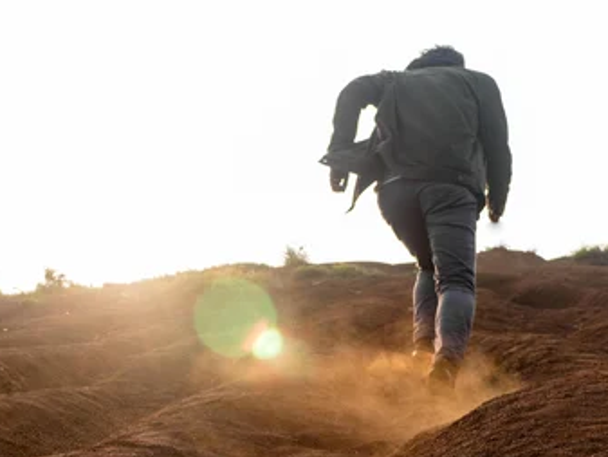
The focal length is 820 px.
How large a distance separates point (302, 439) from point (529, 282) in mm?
7058

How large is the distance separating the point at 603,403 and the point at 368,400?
2325 mm

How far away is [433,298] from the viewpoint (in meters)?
5.14

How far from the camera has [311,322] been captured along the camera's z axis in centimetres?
858

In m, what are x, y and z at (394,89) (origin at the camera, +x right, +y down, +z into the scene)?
(0.51, -0.79, 4.90)

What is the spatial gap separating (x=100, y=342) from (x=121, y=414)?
296 centimetres

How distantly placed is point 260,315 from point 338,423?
5.41 metres

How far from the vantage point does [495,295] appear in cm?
972

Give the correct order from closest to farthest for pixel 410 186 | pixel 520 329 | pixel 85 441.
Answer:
pixel 85 441
pixel 410 186
pixel 520 329

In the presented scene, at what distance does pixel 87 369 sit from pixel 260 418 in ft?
8.19

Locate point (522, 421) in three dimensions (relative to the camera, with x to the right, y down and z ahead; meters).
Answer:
(0.74, 0.66, 2.90)

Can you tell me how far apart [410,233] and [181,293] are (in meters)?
7.20

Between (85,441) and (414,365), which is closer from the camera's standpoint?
(85,441)

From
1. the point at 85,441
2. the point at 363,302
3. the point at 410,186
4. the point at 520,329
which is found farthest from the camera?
the point at 363,302

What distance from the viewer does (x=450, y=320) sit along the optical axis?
4.39 metres

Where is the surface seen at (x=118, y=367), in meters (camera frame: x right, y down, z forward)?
(-1.50, 1.12, 6.49)

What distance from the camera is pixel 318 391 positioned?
5.18 meters

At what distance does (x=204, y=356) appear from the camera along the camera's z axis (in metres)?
6.97

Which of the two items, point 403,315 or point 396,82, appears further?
point 403,315

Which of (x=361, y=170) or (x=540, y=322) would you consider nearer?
(x=361, y=170)

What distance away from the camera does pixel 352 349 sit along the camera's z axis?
23.5 ft

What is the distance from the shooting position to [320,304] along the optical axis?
9838mm

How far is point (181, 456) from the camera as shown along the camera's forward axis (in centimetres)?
338
